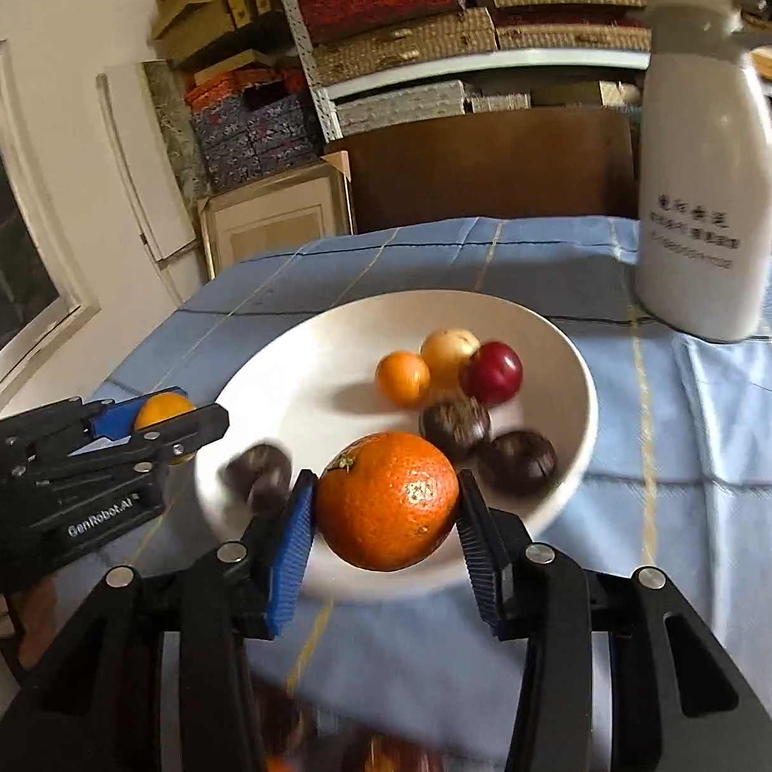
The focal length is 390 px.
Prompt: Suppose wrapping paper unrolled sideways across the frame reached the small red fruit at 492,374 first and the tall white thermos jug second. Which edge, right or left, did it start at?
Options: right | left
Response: left

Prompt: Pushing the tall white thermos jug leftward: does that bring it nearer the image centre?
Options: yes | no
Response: yes

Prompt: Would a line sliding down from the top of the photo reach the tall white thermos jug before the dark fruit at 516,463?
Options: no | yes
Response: yes

